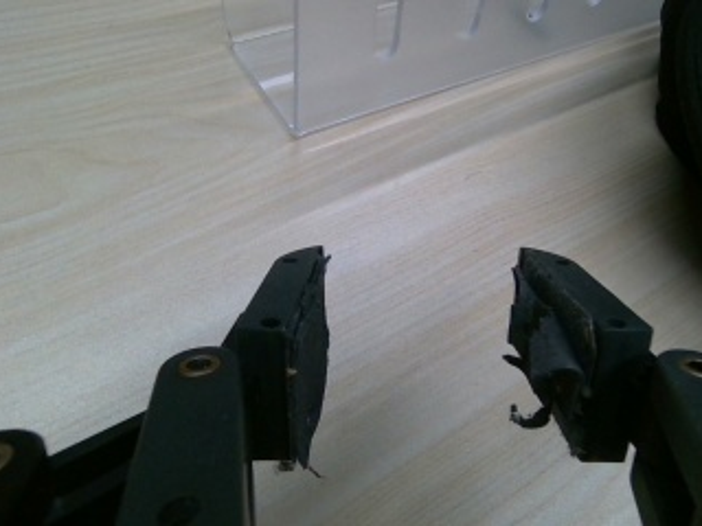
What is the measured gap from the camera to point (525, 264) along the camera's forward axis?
0.099 metres

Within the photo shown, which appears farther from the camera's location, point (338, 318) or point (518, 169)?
point (518, 169)

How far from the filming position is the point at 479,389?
144 millimetres

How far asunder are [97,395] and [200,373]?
0.082 meters

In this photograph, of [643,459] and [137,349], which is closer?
[643,459]

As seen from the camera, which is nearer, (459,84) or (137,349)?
(137,349)

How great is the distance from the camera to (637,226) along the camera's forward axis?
0.606 ft

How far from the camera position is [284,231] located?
167mm

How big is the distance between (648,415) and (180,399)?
2.64 inches

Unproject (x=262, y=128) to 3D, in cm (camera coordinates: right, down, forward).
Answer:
(-3.5, -5.4, 19.2)

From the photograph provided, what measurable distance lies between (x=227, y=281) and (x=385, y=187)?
6.8 cm

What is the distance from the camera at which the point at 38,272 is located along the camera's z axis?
151 mm

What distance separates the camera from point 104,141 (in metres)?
0.180

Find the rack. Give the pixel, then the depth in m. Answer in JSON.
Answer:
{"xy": [400, 53], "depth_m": 0.179}

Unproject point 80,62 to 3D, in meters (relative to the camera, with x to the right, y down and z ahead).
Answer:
(-0.110, -0.082, 0.201)

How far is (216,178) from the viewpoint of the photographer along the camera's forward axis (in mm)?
177

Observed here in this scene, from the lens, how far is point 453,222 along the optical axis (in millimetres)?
176

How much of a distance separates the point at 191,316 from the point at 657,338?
0.156 metres
